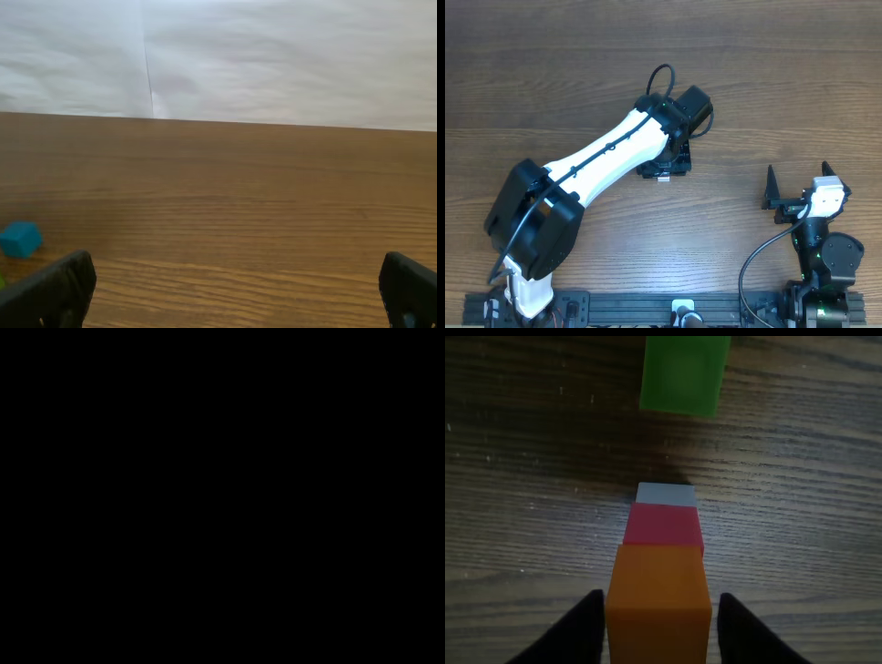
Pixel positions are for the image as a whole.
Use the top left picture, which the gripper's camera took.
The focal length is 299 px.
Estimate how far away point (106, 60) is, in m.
0.594
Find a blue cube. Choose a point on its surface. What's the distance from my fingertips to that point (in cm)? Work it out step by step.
Where the fingertips would meet: at (236, 258), depth ≈ 9.9 cm
Blue cube: at (20, 239), depth ≈ 30.8 cm
Forward = object depth - fingertip depth = 30.8 - 9.9 = 20.9 cm
Right of the fingertips ≈ -22.5 cm
Down from the fingertips ≈ 4.4 cm
Total distance = √(forward² + right² + down²) = √(20.9² + (-22.5)² + 4.4²) = 31.0 cm
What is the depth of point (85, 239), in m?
0.342
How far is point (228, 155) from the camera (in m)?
0.515
